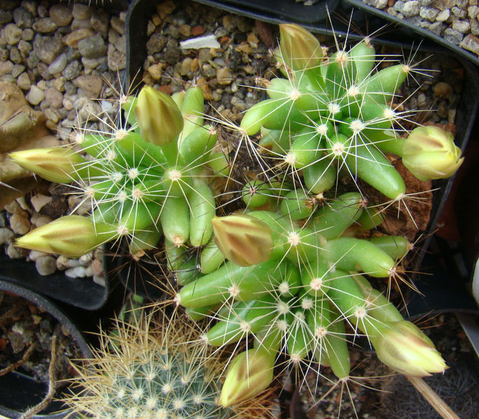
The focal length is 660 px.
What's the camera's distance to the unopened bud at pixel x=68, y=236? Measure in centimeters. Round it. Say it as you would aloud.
seventeen centimetres

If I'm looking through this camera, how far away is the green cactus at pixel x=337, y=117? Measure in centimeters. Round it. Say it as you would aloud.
seventeen centimetres

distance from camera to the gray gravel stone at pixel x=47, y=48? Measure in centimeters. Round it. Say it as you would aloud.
twenty-four centimetres

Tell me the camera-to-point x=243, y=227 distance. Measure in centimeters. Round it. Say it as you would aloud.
fifteen centimetres

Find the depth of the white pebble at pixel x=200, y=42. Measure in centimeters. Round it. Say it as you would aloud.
twenty-two centimetres

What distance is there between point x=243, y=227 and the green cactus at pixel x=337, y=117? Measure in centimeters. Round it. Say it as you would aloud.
four centimetres

